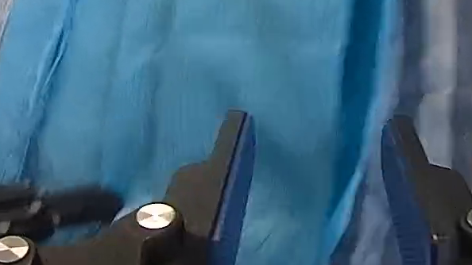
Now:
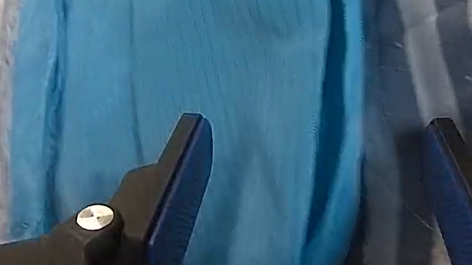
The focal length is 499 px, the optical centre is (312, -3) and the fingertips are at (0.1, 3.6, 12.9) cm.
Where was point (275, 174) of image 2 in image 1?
[289, 180]
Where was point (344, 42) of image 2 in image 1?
[371, 88]
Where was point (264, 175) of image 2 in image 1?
[277, 176]
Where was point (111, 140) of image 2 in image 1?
[123, 121]
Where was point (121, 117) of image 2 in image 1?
[139, 103]
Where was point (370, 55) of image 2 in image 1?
[388, 106]
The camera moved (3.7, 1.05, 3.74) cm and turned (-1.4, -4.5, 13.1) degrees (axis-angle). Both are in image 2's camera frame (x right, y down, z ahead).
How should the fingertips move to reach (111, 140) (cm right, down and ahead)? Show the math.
Same point in image 1: (123, 121)
Lens distortion: significant, but it mostly cancels in the depth
Without the rotation = (123, 121) rotated by (1.4, 4.5, -13.1) degrees = (198, 139)
Parallax in x = 198 - 111 = 87 px
Pixels from centre = 198 - 312 = -114 px
Depth = (focal length · move right - pixels from centre · move ahead) / parallax = (499 · 3.7 - (-114) · 3.74) / 87 = (1846.3 - (-426.36)) / 87 = 2272.66 / 87 = 26.1 cm
Right of the camera ≈ -11.6 cm
Down from the camera ≈ 8.2 cm
From the fingertips = (right, down, depth) - fingertips = (-11.6, 8.2, 26.1) - (0.1, 3.6, 12.9) = (-11.7, 4.6, 13.2) cm
Would the fingertips close on that exact spot? no
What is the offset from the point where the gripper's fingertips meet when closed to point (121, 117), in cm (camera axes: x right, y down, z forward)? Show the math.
Same point in image 1: (139, 103)
Lens distortion: significant, but it mostly cancels in the depth
Without the rotation = (139, 103) rotated by (1.4, 4.5, -13.1) degrees = (208, 119)
Parallax in x = 208 - 121 = 87 px
Pixels from centre = 208 - 312 = -104 px
Depth = (focal length · move right - pixels from centre · move ahead) / parallax = (499 · 3.7 - (-104) · 3.74) / 87 = (1846.3 - (-388.96)) / 87 = 2235.26 / 87 = 25.7 cm
Right of the camera ≈ -10.6 cm
Down from the camera ≈ 6.7 cm
From the fingertips = (right, down, depth) - fingertips = (-10.6, 6.7, 25.7) - (0.1, 3.6, 12.9) = (-10.7, 3.1, 12.8) cm
Would the fingertips close on that exact spot? no
